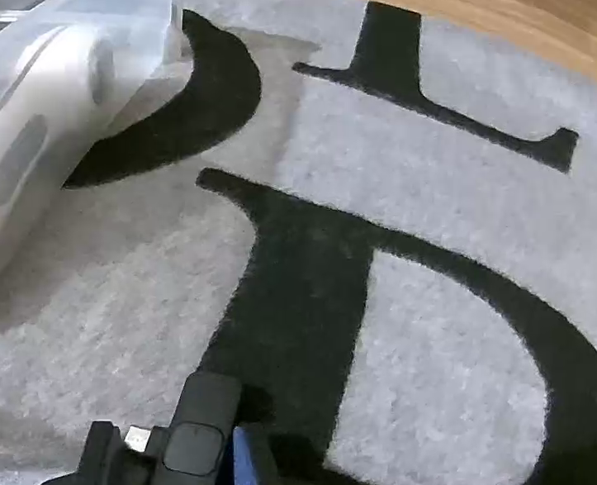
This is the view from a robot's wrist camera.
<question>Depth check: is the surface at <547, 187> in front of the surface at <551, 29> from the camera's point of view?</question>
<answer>yes</answer>
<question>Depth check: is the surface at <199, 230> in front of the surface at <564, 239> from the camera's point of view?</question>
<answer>yes</answer>
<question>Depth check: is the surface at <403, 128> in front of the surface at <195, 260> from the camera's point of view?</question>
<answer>no</answer>
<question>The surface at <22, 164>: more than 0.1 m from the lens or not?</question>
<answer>yes</answer>
